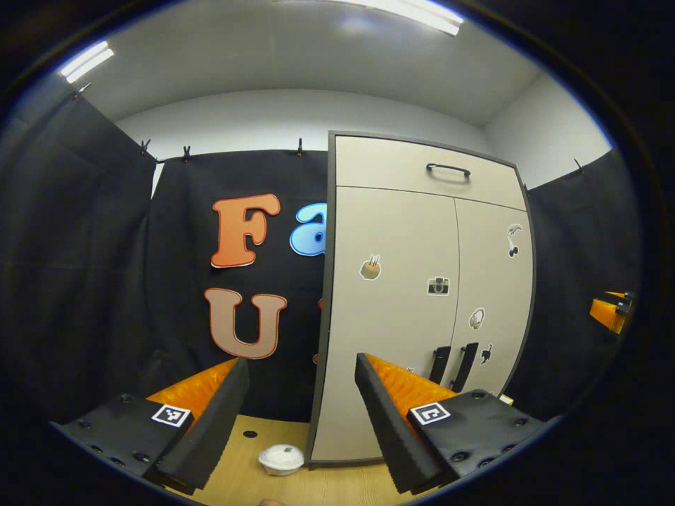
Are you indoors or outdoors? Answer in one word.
Indoors
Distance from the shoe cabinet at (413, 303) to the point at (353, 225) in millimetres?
~240 millimetres.
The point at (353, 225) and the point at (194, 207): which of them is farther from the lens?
The point at (194, 207).
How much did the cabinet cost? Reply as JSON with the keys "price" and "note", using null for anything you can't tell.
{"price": null, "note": "The photo doesn't show what the cabinet cost."}
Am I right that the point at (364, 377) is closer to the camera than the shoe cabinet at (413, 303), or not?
Yes.
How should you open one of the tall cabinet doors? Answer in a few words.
Grip its black handle and pull gently.
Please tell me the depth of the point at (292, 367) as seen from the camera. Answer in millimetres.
~794 millimetres.
